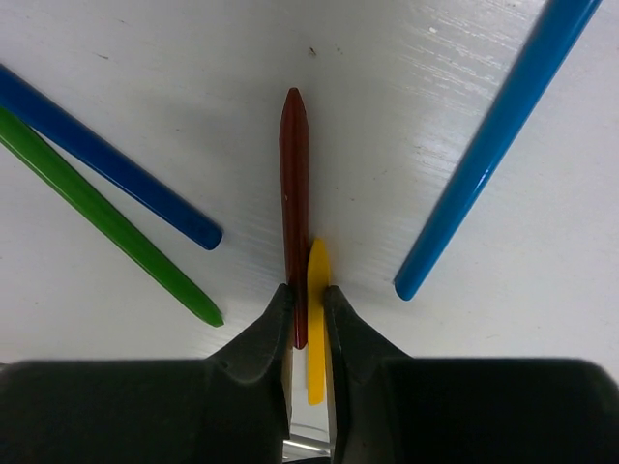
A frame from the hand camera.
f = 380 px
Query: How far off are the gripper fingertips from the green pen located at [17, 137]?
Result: 0.11 m
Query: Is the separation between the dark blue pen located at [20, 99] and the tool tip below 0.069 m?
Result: No
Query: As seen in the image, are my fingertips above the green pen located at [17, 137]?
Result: No
